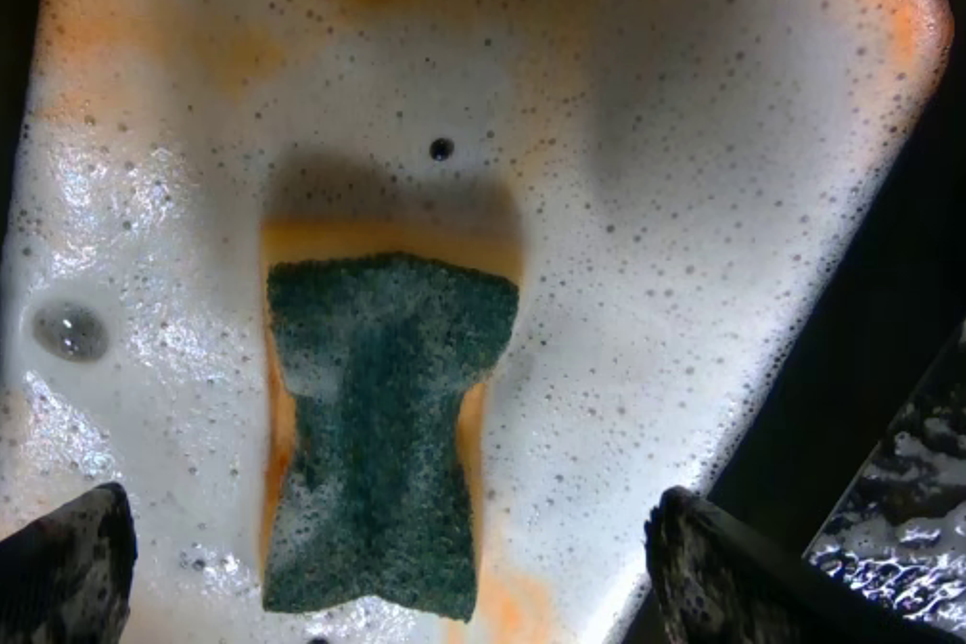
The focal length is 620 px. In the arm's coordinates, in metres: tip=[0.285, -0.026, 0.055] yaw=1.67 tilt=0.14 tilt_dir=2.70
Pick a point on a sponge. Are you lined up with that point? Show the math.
Sponge: pixel (390, 315)
Going straight down, the gripper lands at: (374, 402)
Offset right in the image ≈ 0.004 m
Offset up in the image ≈ 0.019 m
Image right, in the arm's axes = (cos(yaw), sin(yaw)) = (cos(1.67), sin(1.67)) = (-0.099, 0.995)
Image up, in the arm's axes = (-sin(yaw), cos(yaw)) = (-0.995, -0.099)
Move = offset right · image right + offset up · image up = 0.004 · (-0.099, 0.995) + 0.019 · (-0.995, -0.099) = (-0.019, 0.002) m
New position = tip + move = (0.285, -0.026) + (-0.019, 0.002) = (0.266, -0.024) m
Length of the move = √((-0.019)² + 0.002²) = 0.019 m
Lined up (within 0.02 m)? 0.019 < 0.02, so yes
